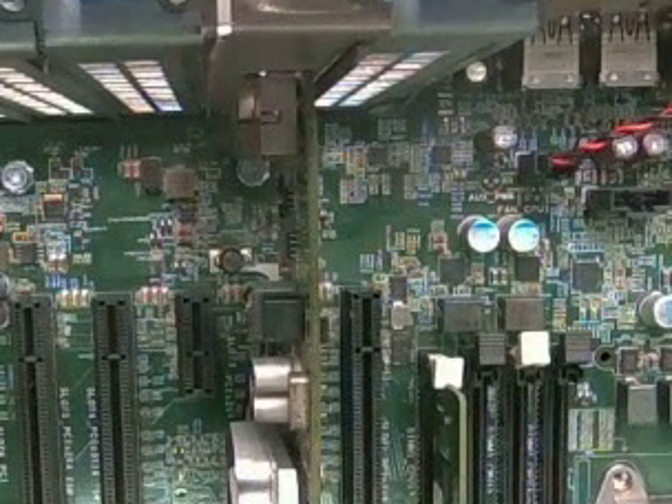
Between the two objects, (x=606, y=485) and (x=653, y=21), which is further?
(x=606, y=485)

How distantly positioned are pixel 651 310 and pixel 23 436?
0.16 meters

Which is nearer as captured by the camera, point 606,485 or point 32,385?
point 32,385

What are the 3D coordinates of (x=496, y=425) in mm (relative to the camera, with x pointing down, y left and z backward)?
(44, -40, -228)

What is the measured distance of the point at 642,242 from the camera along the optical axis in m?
0.23

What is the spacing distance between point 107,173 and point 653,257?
13.9 centimetres

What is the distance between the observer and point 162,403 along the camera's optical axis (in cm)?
21.8

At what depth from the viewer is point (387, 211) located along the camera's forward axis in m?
0.22

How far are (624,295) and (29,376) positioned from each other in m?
0.15

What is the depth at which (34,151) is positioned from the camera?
0.21 metres

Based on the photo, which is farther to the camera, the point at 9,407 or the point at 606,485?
the point at 606,485

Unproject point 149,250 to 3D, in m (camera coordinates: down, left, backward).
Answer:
(0.000, 0.047, -0.215)

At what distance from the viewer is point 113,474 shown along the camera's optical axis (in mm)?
217

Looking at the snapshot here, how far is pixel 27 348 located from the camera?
0.687 feet

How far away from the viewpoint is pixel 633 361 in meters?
0.23

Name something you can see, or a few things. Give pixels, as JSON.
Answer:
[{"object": "gpu", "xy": [264, 489]}]

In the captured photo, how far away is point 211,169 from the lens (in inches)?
8.49

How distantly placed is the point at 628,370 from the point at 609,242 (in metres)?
0.03
